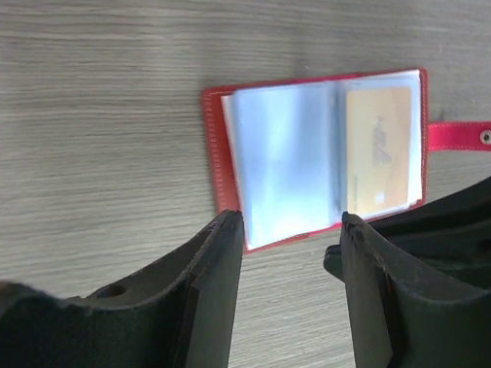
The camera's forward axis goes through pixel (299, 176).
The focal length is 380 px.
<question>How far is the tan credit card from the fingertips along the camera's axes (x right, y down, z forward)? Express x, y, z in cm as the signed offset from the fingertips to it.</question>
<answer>5.5, -6.1, 10.2</answer>
